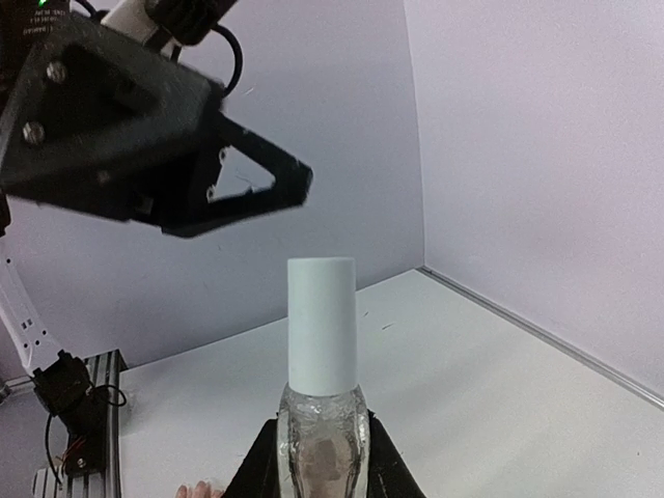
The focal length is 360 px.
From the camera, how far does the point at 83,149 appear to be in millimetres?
81

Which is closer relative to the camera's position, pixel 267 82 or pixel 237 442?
pixel 237 442

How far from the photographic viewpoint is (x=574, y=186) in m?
0.469

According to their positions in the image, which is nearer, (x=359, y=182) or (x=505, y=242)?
(x=505, y=242)

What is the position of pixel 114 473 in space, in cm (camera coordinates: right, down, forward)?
(-30.1, 32.0, 38.1)

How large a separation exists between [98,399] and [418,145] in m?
0.859

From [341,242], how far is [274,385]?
35.9cm

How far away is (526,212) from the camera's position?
574 mm

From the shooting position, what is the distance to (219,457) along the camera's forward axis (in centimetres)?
42.3

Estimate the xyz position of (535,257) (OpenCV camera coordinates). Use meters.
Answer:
(0.385, 0.015, 0.575)

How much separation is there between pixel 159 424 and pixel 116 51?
1.852 feet

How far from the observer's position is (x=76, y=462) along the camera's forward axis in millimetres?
376

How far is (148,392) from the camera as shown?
1.823 feet

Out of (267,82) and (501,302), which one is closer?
(267,82)

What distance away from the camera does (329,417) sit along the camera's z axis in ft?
0.237

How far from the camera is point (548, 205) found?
0.526m

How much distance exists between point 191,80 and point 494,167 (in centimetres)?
65.4
